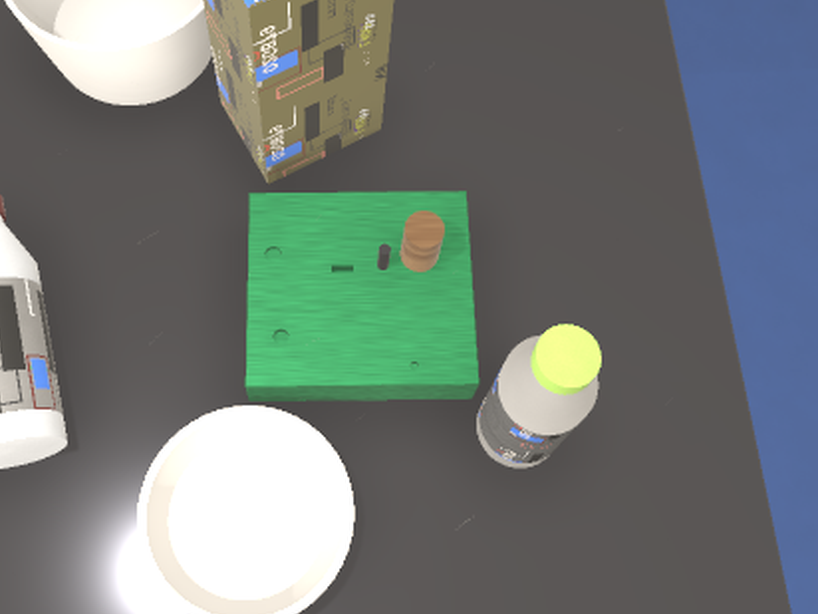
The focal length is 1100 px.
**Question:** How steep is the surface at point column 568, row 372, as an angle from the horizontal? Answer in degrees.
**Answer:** Around 0°

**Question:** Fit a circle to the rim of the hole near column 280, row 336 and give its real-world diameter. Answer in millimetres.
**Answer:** Around 9 millimetres

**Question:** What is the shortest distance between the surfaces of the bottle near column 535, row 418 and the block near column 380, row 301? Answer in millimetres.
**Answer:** Around 6 millimetres

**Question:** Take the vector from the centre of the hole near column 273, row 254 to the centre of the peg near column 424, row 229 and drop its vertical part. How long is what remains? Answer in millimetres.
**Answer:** Around 85 millimetres

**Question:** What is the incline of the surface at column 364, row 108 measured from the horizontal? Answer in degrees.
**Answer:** Around 90°

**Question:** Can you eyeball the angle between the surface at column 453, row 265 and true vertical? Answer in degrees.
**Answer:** Around 90°

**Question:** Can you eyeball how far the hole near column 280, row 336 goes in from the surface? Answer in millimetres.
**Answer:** Around 4 millimetres

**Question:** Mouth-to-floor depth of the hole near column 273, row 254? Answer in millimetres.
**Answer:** Around 4 millimetres

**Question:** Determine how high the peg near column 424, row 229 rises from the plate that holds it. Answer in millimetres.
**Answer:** Around 38 millimetres

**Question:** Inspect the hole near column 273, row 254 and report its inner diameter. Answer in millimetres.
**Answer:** Around 10 millimetres

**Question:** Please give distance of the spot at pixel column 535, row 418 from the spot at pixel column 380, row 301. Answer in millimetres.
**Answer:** Around 131 millimetres

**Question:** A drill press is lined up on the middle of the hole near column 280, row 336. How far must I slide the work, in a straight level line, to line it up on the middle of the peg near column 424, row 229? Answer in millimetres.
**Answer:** Around 94 millimetres

